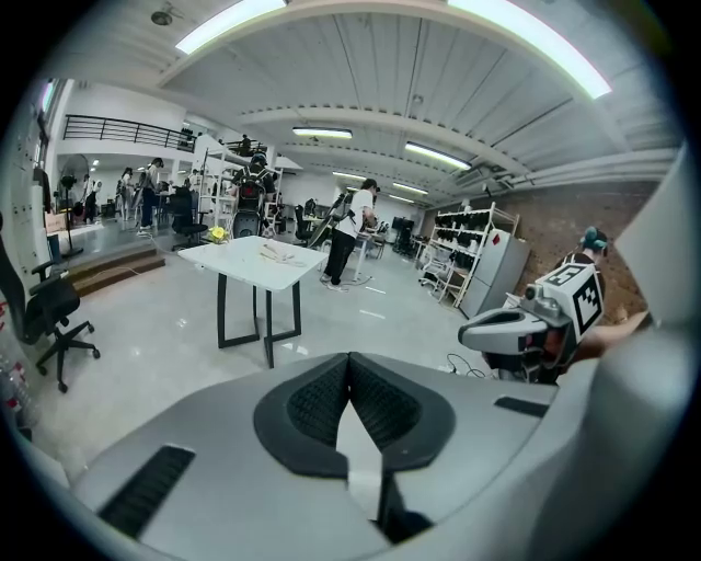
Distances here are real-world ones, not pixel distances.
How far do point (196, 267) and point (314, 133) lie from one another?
3.15 metres

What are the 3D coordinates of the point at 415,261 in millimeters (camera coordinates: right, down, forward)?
(2287, -541, 5448)

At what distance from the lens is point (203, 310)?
128.9cm

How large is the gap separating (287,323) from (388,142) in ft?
13.49

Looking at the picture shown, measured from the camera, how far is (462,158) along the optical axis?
102.65 inches

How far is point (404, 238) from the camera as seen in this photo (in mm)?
5251

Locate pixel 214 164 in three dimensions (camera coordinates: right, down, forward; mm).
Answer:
(-2560, -2128, 2238)

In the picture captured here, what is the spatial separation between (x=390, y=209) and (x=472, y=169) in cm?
282.0

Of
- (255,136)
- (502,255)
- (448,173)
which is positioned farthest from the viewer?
(448,173)

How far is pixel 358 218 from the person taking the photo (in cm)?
210.3

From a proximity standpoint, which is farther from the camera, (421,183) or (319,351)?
(421,183)

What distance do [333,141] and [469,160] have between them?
3.29 meters

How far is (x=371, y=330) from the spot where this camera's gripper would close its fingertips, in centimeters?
171.3

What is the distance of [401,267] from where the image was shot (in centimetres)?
462.9

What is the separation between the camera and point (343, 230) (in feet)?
6.95

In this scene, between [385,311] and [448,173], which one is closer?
[385,311]

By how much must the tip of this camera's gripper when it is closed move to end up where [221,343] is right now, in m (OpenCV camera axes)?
(-0.954, 0.442, 0.889)

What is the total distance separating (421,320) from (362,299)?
87.8 centimetres

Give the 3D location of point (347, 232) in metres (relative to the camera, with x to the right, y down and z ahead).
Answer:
(-0.021, -0.580, 2.121)

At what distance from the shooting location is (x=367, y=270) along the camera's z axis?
364.1cm

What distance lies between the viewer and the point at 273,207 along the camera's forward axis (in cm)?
440.0

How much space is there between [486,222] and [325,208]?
4.45 metres

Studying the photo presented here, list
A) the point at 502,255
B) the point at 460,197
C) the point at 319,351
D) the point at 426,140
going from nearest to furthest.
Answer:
the point at 319,351
the point at 502,255
the point at 426,140
the point at 460,197

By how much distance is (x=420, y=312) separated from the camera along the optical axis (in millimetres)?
2330

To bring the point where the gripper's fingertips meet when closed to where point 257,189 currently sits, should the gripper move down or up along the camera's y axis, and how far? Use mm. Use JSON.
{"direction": "up", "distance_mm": 1119}

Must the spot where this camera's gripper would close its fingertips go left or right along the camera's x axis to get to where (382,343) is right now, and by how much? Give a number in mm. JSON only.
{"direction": "right", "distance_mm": 324}

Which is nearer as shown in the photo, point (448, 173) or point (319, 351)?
point (319, 351)
